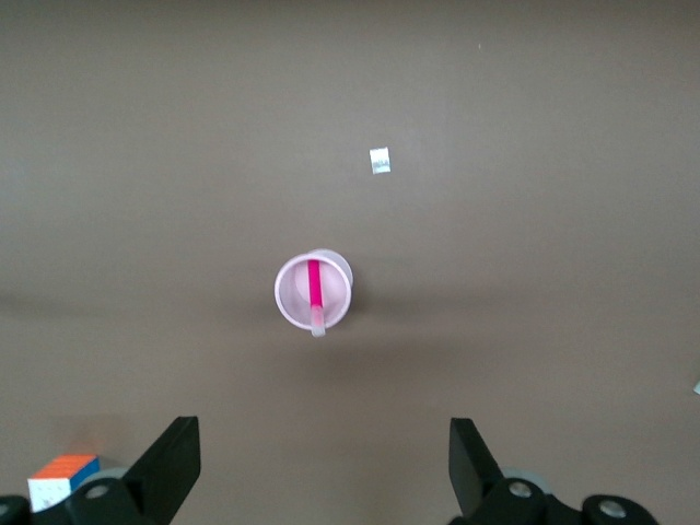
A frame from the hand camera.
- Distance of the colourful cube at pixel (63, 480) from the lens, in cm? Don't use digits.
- sixty centimetres
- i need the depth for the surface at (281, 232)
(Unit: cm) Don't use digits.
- fifty-eight centimetres
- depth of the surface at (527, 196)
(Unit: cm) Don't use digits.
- fifty-five centimetres
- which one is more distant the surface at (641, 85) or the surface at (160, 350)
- the surface at (160, 350)
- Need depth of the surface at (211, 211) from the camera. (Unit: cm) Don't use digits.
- fifty-eight centimetres
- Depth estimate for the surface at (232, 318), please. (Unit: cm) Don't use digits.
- sixty-one centimetres
